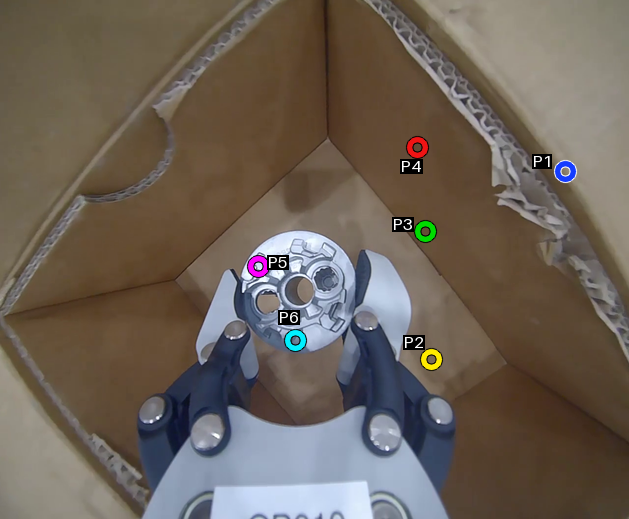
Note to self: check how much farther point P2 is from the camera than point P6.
131 mm
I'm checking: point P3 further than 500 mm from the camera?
no
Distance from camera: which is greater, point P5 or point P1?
point P5
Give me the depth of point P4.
128 mm
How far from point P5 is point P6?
40 mm
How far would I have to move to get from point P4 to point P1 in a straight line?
68 mm
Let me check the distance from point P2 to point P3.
139 mm
